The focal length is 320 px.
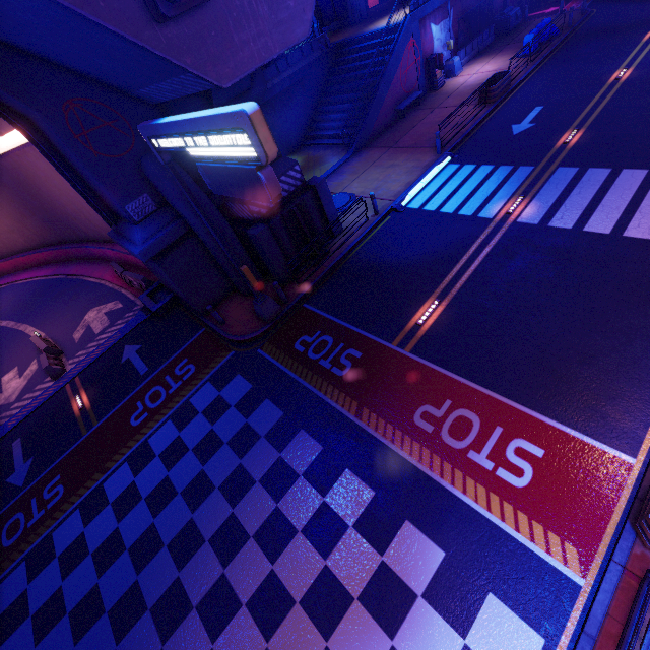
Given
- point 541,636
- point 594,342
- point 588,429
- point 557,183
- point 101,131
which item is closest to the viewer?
point 541,636

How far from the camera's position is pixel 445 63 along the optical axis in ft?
77.7

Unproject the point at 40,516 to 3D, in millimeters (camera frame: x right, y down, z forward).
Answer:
(-9450, 6351, 10781)

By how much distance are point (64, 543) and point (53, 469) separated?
3.33 metres

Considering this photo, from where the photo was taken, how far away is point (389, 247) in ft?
45.0

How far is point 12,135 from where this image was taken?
17578 mm

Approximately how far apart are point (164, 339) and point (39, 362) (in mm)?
8702

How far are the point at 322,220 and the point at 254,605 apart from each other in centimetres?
1313

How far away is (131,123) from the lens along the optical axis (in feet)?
35.9

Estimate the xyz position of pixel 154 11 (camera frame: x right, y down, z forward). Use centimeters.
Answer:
(-333, -613, 636)

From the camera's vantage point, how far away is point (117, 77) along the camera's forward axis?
922cm

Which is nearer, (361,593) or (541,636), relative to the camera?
(541,636)

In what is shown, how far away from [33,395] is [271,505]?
48.4ft

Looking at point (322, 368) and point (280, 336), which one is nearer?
point (322, 368)

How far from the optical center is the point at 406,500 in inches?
294

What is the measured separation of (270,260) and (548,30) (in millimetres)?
25861

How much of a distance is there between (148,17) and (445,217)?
11.4 m

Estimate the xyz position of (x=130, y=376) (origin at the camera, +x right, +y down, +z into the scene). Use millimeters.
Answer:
(-8420, 2220, 14070)

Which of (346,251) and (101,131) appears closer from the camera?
(101,131)

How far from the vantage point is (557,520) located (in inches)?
250

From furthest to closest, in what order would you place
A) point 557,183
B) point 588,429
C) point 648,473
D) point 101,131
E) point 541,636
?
point 557,183
point 101,131
point 588,429
point 648,473
point 541,636

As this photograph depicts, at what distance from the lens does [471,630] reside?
5.80 m

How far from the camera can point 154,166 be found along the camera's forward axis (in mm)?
11578
